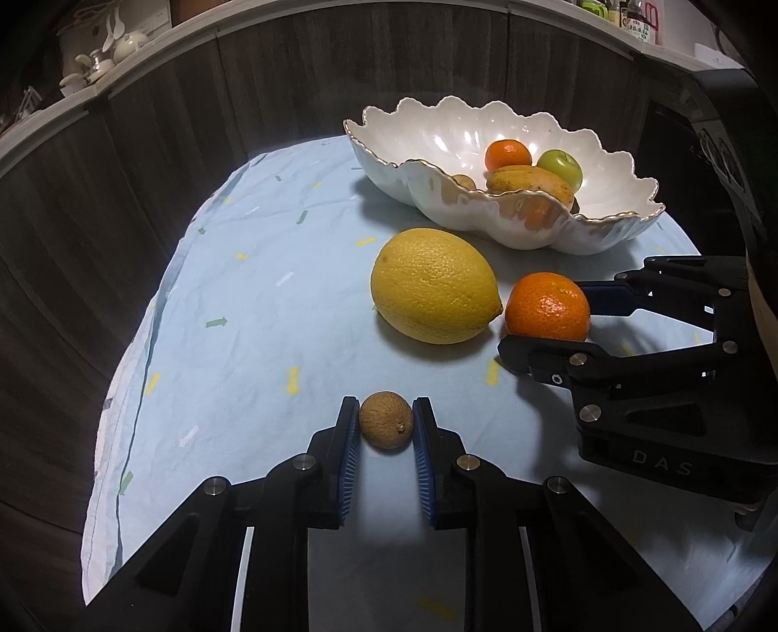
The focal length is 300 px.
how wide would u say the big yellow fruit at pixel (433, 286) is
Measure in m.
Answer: I'd put it at 0.057m.
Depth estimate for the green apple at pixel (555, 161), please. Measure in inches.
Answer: 8.1in from the camera.
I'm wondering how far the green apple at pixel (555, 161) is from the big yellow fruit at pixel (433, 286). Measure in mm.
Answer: 209mm
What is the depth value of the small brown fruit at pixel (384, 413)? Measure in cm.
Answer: Roughly 10.8cm.
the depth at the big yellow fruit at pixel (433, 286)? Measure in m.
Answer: Somewhere near 0.118m.
